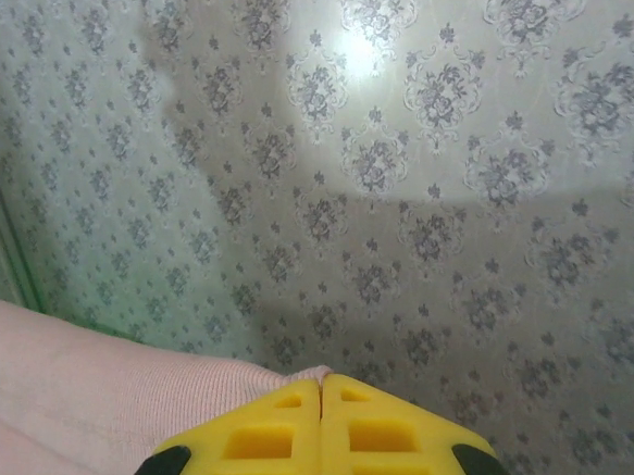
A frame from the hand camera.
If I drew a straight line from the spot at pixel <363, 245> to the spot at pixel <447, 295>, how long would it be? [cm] 9.7 centimeters
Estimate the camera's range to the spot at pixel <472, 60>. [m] 0.333 meters
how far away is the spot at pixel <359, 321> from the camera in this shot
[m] 0.481 meters
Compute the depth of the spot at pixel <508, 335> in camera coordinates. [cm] 40.7 centimeters
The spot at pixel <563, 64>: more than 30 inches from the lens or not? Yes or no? no
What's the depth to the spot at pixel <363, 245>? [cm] 44.1 centimeters
